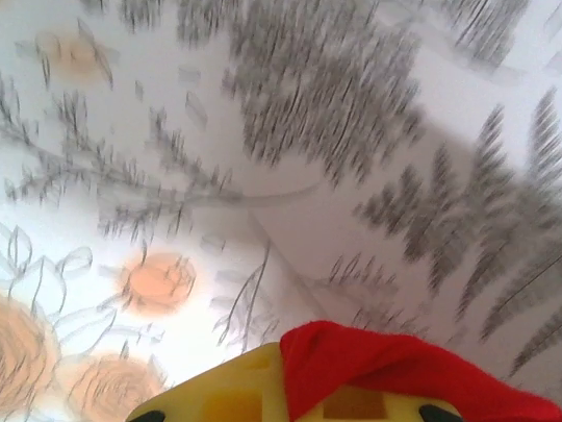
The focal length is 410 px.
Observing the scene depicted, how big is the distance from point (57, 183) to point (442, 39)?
0.120 meters

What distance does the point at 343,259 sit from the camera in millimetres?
127

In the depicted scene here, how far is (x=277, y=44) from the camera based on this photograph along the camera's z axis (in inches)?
4.53

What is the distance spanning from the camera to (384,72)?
119 millimetres

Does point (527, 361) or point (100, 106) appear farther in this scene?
point (527, 361)

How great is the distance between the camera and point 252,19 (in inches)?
4.46

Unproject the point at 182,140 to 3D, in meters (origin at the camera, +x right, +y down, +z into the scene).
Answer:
(-0.028, -0.020, 0.116)

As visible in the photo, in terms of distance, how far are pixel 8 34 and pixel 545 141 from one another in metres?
0.160

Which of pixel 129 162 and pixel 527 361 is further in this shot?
pixel 527 361

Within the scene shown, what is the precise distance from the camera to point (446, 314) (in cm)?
13.3

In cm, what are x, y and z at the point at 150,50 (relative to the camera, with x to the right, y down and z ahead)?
(-3.6, -4.4, 11.2)

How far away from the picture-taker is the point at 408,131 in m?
0.123

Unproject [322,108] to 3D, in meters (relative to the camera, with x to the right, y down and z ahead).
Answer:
(0.012, -0.030, 0.119)

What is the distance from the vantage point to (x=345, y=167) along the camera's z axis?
12.2 cm

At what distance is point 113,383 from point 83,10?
10.9 cm

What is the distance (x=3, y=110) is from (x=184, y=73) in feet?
0.165

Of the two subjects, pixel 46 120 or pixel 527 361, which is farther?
pixel 527 361

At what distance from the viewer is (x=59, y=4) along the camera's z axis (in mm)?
108

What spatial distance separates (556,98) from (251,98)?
0.096 metres

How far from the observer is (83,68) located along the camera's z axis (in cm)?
11.1

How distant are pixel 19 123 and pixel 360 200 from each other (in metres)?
0.100
